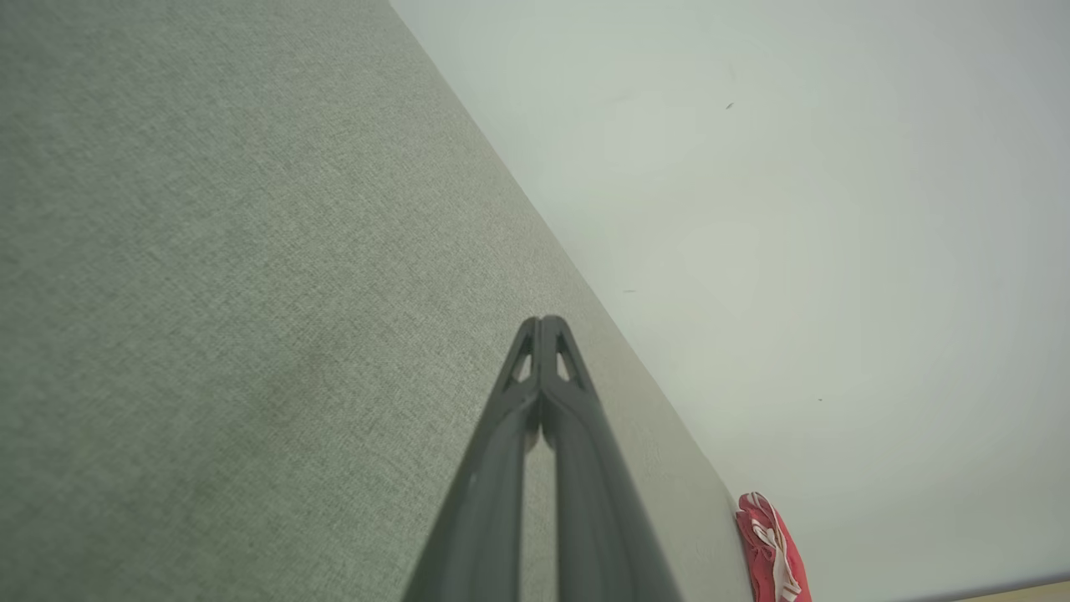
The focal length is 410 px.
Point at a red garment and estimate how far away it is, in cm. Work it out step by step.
Position in the image: (778, 571)
Endpoints: (747, 555), (793, 544)
Apparent span = sqrt((793 - 747)^2 + (555 - 544)^2) = 47 px
Physical span ≈ 6.7 cm
Depth = focal length * physical span / apparent span = 410 * 6.7 / 47 = 58.4 cm
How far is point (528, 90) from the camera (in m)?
0.542
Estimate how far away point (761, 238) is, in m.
0.619
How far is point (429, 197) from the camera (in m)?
0.298
